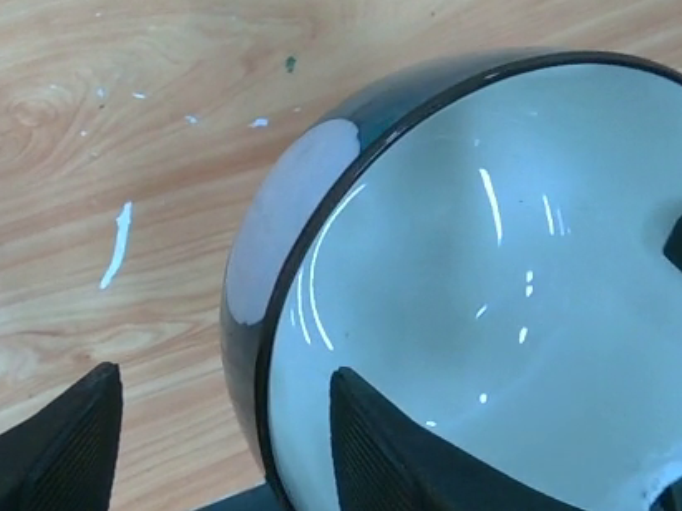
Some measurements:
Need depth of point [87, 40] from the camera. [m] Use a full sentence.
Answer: The z-distance from the camera to point [87, 40] is 0.254 m.
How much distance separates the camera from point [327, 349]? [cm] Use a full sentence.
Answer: Point [327, 349] has a depth from the camera of 16.8 cm.
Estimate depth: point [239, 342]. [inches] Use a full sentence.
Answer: The range from the camera to point [239, 342] is 4.9 in.
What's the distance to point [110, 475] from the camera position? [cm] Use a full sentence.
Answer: The distance from the camera to point [110, 475] is 12.5 cm.
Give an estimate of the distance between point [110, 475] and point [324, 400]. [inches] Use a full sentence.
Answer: The straight-line distance between point [110, 475] and point [324, 400] is 2.0 in.
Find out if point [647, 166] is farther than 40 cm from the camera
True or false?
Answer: false
